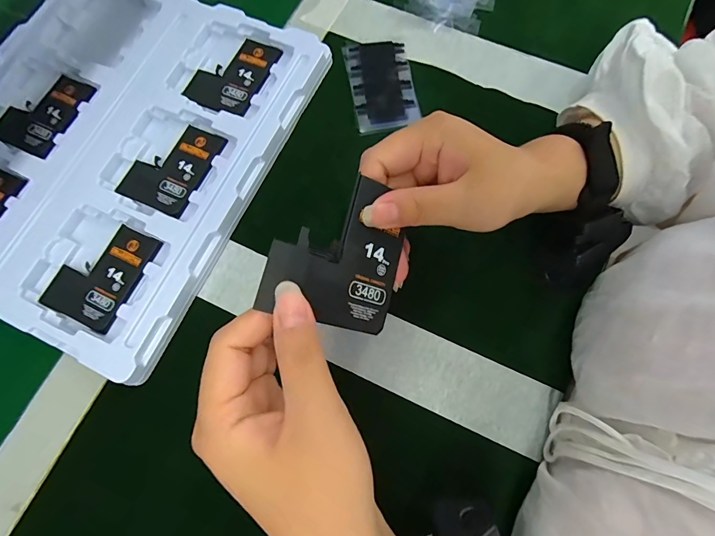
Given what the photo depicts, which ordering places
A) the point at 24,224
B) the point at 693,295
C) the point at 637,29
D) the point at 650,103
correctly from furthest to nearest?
1. the point at 24,224
2. the point at 637,29
3. the point at 650,103
4. the point at 693,295

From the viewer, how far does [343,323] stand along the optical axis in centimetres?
19.0

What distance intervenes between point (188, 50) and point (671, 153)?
389 mm

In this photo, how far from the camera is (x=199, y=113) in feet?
1.064

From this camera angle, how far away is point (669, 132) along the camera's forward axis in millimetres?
230

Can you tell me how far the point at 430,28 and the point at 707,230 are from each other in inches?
11.33

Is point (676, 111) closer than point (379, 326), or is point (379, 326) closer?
point (379, 326)

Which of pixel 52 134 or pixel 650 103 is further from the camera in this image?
pixel 52 134

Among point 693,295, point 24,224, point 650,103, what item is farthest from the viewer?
point 24,224

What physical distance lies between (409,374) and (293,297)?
0.150 m

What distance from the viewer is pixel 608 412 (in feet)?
0.709

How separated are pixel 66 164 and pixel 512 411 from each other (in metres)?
0.408

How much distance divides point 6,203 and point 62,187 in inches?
1.98

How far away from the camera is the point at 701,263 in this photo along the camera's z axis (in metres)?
0.198

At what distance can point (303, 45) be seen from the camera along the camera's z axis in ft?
1.100

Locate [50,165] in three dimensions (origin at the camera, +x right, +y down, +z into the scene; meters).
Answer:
(-0.261, -0.087, 0.322)

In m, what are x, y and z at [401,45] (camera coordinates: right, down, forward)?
(0.041, -0.210, 0.358)

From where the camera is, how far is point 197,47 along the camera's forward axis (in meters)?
0.349

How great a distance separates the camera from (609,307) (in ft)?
0.740

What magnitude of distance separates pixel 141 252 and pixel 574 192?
1.029 ft

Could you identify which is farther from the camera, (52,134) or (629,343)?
(52,134)

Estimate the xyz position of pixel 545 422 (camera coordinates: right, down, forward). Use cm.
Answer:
(13.3, 11.0, 26.8)

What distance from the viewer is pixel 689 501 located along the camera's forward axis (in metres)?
0.167
